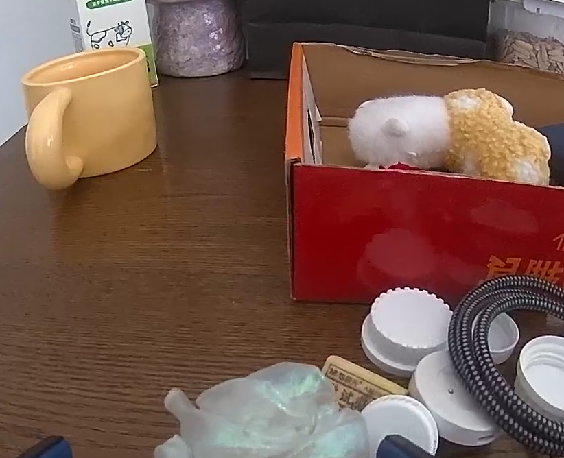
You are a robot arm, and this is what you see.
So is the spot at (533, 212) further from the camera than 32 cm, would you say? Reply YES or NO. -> NO.
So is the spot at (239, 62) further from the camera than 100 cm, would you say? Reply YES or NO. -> NO.
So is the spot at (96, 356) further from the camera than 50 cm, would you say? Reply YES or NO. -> NO.
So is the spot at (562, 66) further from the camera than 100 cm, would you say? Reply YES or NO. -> NO.
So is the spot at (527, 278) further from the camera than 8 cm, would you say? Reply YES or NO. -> YES.
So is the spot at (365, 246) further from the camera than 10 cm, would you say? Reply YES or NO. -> YES.
